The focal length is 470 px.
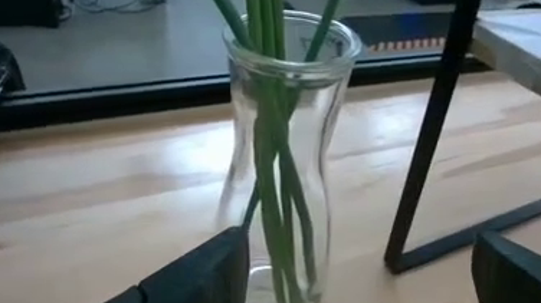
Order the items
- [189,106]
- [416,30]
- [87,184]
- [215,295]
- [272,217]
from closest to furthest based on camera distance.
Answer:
[215,295]
[272,217]
[87,184]
[189,106]
[416,30]

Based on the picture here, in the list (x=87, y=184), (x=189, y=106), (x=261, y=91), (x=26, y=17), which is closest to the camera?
(x=261, y=91)

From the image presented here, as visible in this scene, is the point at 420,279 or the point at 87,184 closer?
the point at 420,279

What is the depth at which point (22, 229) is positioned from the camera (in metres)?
0.275

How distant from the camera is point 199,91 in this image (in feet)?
1.268

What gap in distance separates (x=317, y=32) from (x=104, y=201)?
18.8 centimetres

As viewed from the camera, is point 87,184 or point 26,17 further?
point 26,17

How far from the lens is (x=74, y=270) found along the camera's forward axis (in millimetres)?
253

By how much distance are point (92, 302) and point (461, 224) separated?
8.72 inches

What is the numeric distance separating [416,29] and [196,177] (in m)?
2.832

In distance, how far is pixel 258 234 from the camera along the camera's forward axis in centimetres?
19.9

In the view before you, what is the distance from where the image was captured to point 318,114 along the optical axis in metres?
0.163

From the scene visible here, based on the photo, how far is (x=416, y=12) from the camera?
10.155 feet

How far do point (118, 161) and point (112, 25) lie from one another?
2.437 m

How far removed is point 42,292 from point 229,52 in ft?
0.542

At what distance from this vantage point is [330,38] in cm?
16.9

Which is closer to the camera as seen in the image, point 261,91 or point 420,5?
point 261,91

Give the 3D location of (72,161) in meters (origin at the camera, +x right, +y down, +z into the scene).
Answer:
(-0.130, 0.007, 0.326)

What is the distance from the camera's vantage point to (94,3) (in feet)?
8.939

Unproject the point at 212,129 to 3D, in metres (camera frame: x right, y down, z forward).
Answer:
(-0.043, -0.016, 0.367)

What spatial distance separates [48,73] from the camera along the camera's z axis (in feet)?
6.930

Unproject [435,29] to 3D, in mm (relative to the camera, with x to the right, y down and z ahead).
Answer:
(1048, -776, 2890)

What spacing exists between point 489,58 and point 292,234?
0.347 ft
